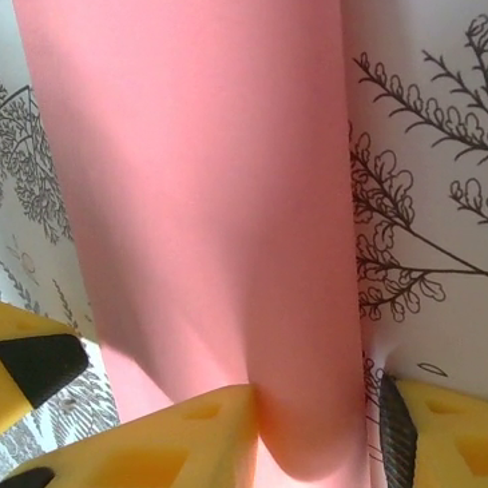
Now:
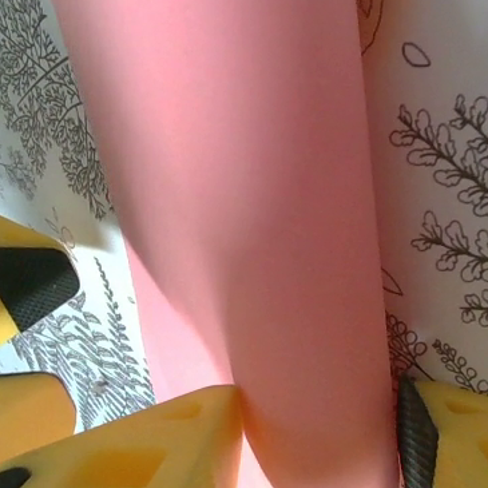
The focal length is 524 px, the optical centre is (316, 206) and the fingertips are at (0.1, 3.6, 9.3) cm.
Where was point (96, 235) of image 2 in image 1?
[53, 259]
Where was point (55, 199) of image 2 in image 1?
[14, 227]
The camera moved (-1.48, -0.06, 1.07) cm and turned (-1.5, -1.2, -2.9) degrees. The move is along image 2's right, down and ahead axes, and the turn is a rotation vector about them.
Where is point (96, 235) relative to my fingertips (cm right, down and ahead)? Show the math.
Same point in image 1: (53, 259)
Lens distortion: small, but the shift is too small to rely on once the turn is undone
Estimated depth ≈ 15.2 cm
Right of the camera = (x - centre x) * depth / focal length = (96 - 316) * 15.2 / 524 = -6.4 cm
Down from the camera = (y - centre y) * depth / focal length = (235 - 206) * 15.2 / 524 = 0.8 cm
Offset = (right, down, depth) - fingertips = (-6.4, 0.8, 15.2) - (0.1, 3.6, 9.3) = (-6.5, -2.8, 5.9) cm
Between the fingers? no
